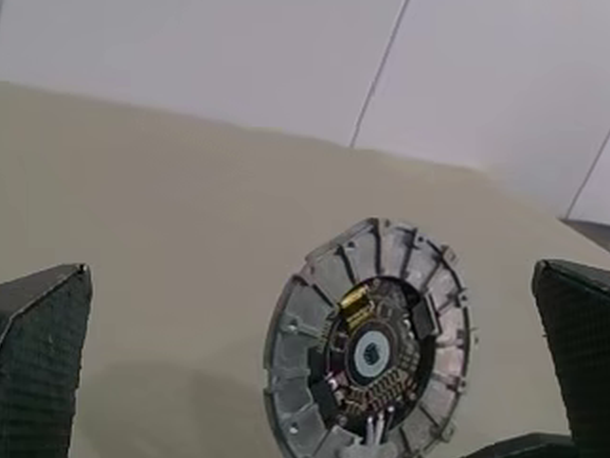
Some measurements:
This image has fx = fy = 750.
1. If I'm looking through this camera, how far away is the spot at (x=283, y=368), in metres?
Approximately 0.223 metres
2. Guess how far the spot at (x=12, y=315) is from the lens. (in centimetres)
Approximately 7.7 centimetres
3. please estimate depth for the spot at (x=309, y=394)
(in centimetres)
Approximately 23.0 centimetres
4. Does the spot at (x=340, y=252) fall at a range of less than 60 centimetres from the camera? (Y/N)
Y
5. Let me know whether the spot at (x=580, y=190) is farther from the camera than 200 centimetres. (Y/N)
N
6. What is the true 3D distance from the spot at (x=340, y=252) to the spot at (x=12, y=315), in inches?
Approximately 6.4 inches
